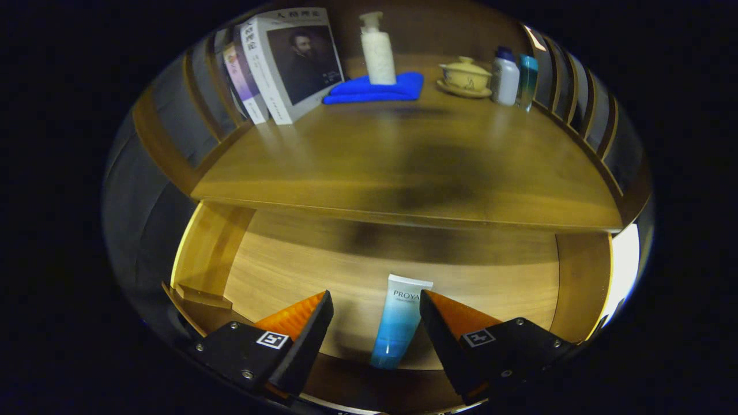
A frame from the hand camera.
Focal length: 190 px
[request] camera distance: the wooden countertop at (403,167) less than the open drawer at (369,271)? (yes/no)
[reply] Yes
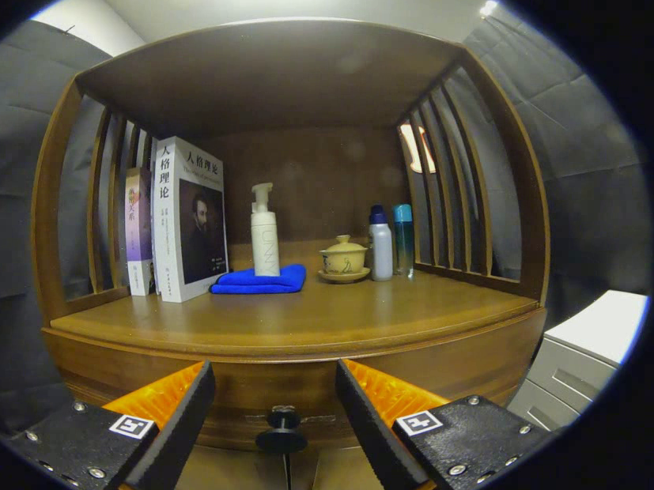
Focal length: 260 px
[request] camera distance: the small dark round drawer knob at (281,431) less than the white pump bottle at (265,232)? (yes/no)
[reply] Yes
